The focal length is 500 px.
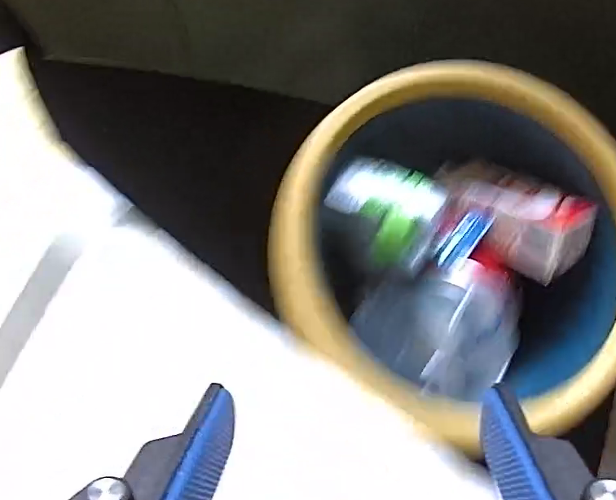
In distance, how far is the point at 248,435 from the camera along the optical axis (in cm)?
20.4

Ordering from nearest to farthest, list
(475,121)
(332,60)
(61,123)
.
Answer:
(475,121), (332,60), (61,123)

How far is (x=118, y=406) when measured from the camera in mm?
208

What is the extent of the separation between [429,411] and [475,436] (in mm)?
29

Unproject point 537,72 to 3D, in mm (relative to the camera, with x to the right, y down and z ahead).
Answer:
(337, -271, 663)

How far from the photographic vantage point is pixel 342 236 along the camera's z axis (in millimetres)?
318

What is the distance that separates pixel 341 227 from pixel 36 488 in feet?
0.760

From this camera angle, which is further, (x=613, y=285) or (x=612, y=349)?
(x=613, y=285)

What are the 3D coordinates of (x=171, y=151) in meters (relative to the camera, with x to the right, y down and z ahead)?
(-0.276, -0.199, 0.970)

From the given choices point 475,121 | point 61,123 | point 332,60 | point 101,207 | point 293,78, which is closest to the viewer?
point 101,207

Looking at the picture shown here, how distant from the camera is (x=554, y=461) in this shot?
0.081 metres

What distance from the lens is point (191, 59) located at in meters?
0.921

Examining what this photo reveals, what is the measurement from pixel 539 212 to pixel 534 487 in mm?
260

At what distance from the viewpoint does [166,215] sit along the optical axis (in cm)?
94.0

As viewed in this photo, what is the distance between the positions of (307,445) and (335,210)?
15.1cm

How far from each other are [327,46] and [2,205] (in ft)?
2.127

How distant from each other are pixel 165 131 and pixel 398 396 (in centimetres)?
86.6

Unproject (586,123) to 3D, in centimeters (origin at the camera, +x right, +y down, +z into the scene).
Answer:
(18.1, -8.6, 28.7)

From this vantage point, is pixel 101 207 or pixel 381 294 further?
pixel 381 294

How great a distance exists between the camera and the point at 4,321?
0.721 ft

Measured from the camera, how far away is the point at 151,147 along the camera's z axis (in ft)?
3.198

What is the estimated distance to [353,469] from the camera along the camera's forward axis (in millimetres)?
199

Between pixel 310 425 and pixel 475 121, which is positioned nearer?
pixel 310 425
